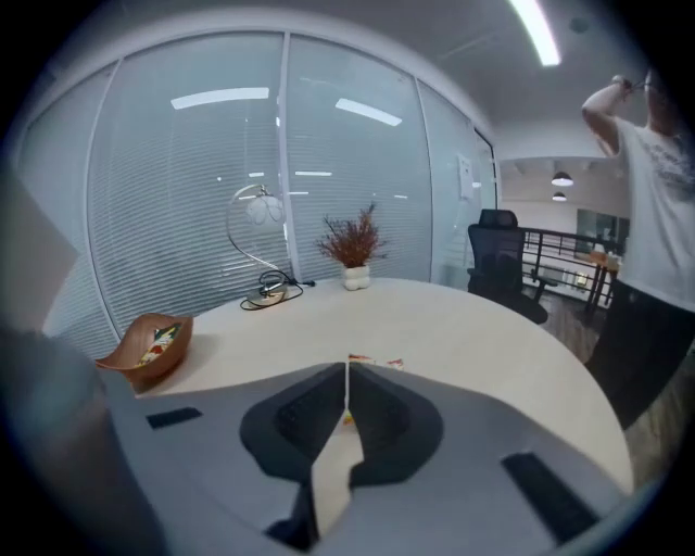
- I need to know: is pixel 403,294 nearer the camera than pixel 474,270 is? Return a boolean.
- true
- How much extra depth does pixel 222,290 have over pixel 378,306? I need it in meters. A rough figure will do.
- around 0.23 meters
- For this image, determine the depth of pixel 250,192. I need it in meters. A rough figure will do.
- around 0.62 meters
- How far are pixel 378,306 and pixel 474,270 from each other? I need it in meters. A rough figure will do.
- around 1.05 meters
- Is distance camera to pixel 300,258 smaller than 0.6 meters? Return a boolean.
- false
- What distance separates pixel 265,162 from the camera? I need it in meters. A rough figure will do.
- around 0.61 meters
